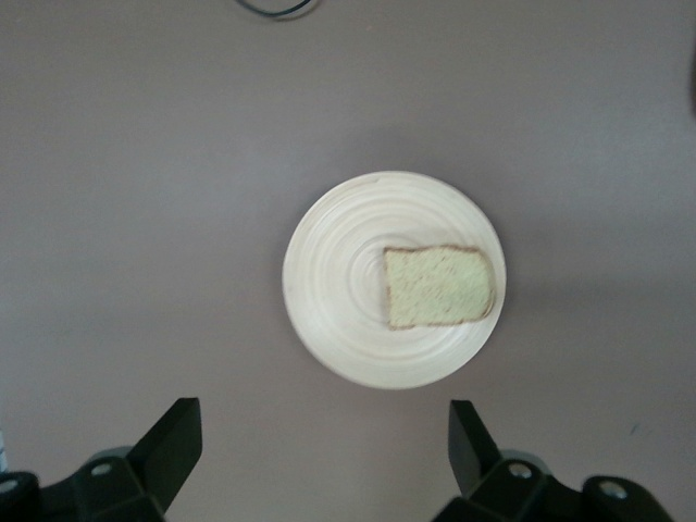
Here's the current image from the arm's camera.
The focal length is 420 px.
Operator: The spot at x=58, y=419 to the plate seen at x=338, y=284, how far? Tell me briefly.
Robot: Straight-line distance, the spot at x=58, y=419 to the plate seen at x=338, y=284: 54.5 centimetres.
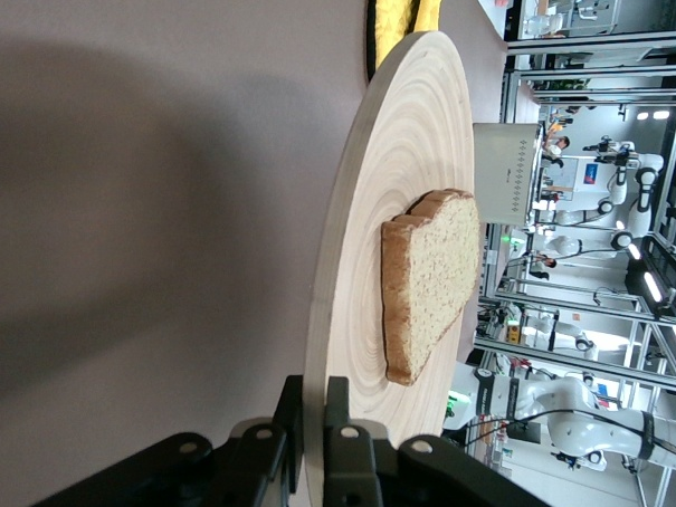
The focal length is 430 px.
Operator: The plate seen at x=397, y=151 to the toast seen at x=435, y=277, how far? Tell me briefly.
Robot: Straight-line distance, the plate seen at x=397, y=151 to the toast seen at x=435, y=277: 8.4 centimetres.
